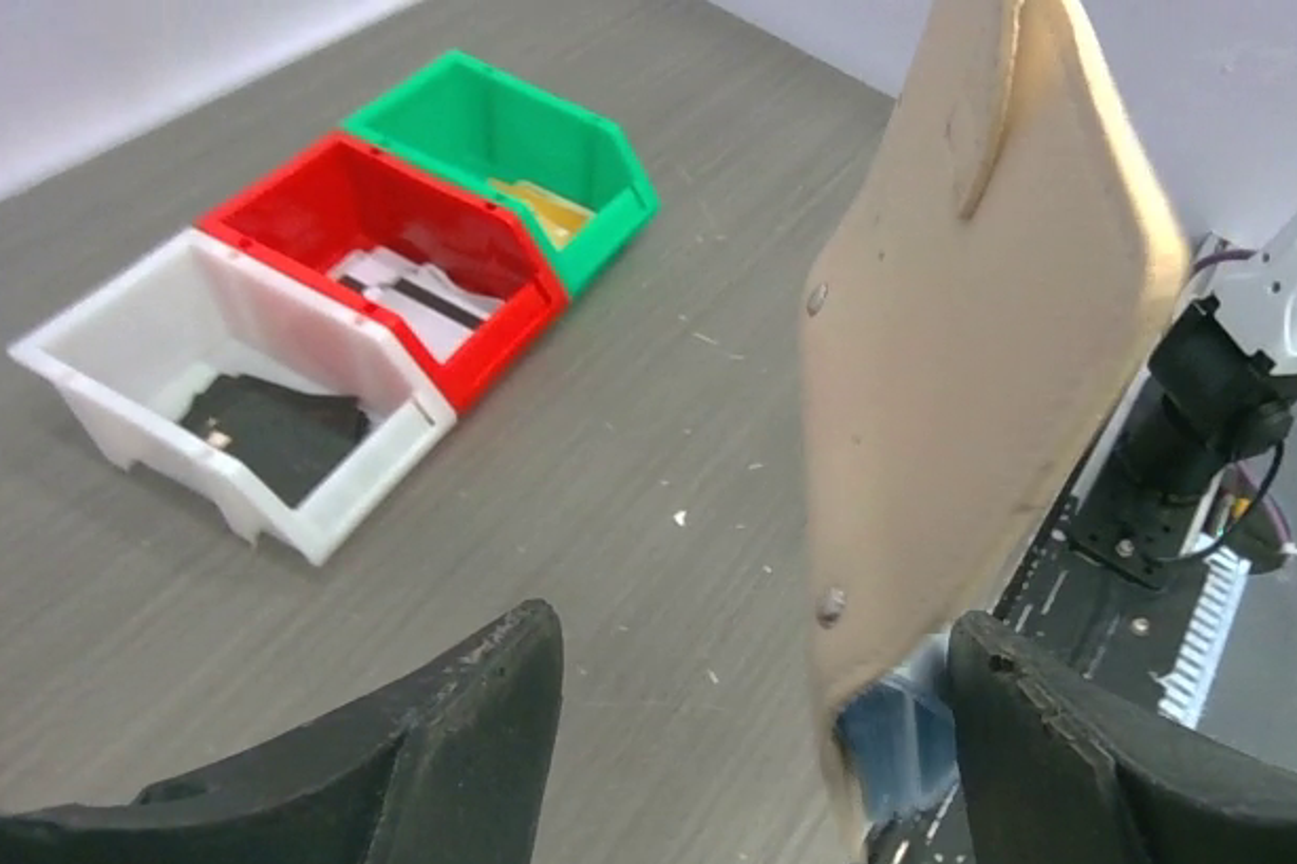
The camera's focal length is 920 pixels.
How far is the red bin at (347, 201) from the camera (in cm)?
56.3
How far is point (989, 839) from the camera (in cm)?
12.1
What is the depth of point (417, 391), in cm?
52.1
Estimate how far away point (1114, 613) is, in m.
0.578
